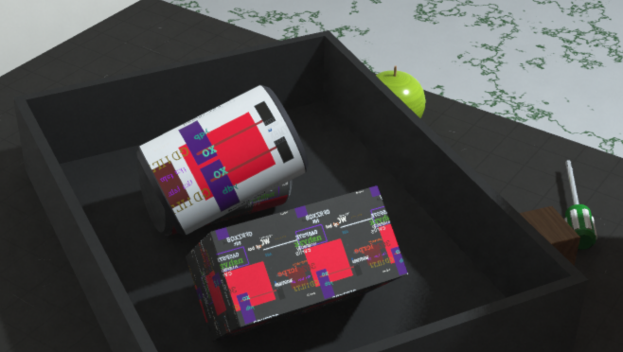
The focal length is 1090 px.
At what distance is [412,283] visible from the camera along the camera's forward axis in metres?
0.851

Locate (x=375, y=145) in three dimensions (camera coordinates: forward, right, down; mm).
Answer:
(987, 58, -28)

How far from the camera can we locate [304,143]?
101.0 centimetres

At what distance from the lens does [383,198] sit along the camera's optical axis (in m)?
0.943

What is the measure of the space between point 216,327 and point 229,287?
0.204 ft

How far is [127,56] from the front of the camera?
1.144 metres

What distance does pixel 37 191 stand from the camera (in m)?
0.938

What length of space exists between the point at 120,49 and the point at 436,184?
423mm

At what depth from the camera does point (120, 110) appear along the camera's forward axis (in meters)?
0.974

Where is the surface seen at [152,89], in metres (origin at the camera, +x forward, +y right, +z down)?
(0.978, -0.142, -0.077)

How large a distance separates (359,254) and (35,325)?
0.821ft

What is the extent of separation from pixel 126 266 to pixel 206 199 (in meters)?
0.120

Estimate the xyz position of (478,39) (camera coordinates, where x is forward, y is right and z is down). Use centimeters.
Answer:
(261.9, 40.2, -32.9)

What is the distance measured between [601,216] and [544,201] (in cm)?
5.0

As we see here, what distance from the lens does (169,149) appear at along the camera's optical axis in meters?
0.784

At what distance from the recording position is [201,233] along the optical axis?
2.948 ft

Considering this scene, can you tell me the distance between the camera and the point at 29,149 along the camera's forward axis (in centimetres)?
91.7
